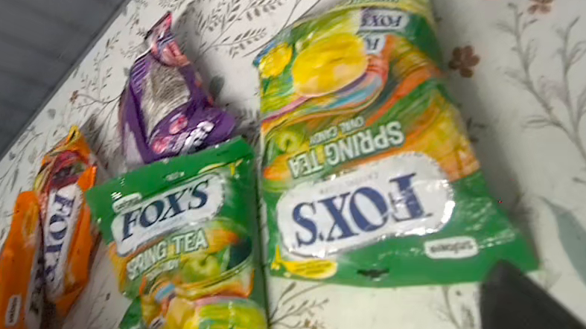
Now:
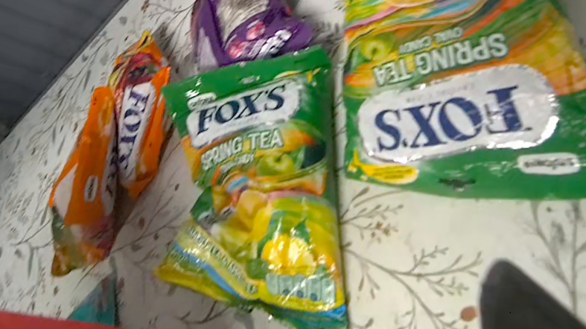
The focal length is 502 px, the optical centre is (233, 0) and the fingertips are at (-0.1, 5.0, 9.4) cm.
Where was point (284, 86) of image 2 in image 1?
[207, 182]
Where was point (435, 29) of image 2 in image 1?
[340, 119]
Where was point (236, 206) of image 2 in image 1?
[166, 316]
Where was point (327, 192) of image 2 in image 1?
[255, 292]
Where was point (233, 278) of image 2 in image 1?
out of view
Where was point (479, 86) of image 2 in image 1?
[382, 174]
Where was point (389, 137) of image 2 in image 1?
[307, 231]
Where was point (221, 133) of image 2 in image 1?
[146, 238]
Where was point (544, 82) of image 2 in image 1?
[438, 168]
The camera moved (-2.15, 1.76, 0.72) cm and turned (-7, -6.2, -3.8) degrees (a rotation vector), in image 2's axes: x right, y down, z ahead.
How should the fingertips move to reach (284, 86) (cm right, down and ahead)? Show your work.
In image 1: (207, 182)
Lens distortion: small
Corrected for the turn = (207, 182) rotated by (7, 6.2, 3.8) degrees = (252, 115)
Parallax in x = 252 - 284 = -32 px
Pixels from centre = 252 - 233 = 19 px
Depth = (focal length * move right - pixels from centre * move ahead) / parallax = (502 * (-2.15) - 19 * 0.72) / (-32) = (-1079.3 - 13.68) / (-32) = -1092.98 / (-32) = 34.2 cm
Right of the camera ≈ 3.5 cm
Down from the camera ≈ 5.5 cm
Offset = (right, down, depth) - fingertips = (3.5, 5.5, 34.2) - (-0.1, 5.0, 9.4) = (3.6, 0.5, 24.8) cm
Would the fingertips close on that exact spot? no
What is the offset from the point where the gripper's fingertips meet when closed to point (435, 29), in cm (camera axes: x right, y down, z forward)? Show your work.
In image 1: (340, 119)
Lens distortion: small
Corrected for the turn = (340, 119) rotated by (7, 6.2, 3.8) degrees = (389, 67)
Parallax in x = 389 - 435 = -46 px
Pixels from centre = 389 - 233 = 156 px
Depth = (focal length * move right - pixels from centre * move ahead) / parallax = (502 * (-2.15) - 156 * 0.72) / (-46) = (-1079.3 - 112.32) / (-46) = -1191.62 / (-46) = 25.9 cm
Right of the camera = (x - centre x) * depth / focal length = (435 - 233) * 25.9 / 502 = 10.4 cm
Down from the camera = (y - centre y) * depth / focal length = (29 - 0) * 25.9 / 502 = 1.5 cm
Offset = (right, down, depth) - fingertips = (10.4, 1.5, 25.9) - (-0.1, 5.0, 9.4) = (10.5, -3.5, 16.5) cm
Would the fingertips close on that exact spot? no
